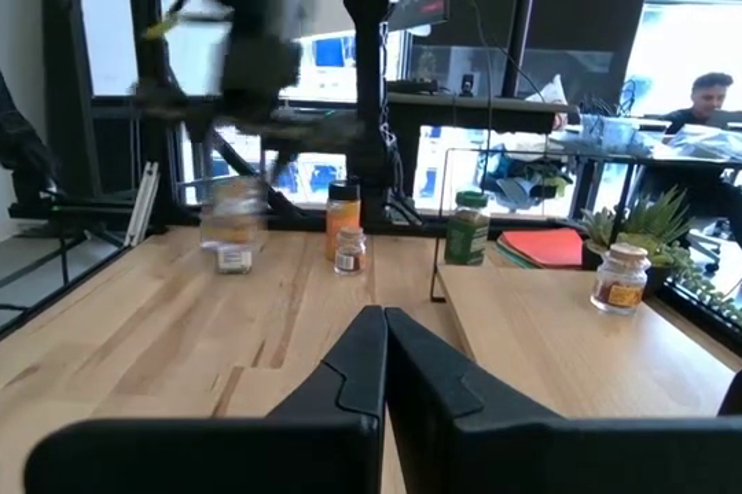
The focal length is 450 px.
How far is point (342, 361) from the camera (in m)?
0.075
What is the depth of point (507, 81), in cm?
143.1
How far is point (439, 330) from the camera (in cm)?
47.3
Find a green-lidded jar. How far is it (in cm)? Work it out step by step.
Pixel: (469, 220)
Edge pixels: (448, 226), (488, 230)
Size in the image = sqrt((488 - 448)^2 + (230 - 226)^2) = 40 px
Real size: about 5.3 cm
Distance from the camera = focal length * real size / size in the image = 450 * 5.3 / 40 = 59.6 cm
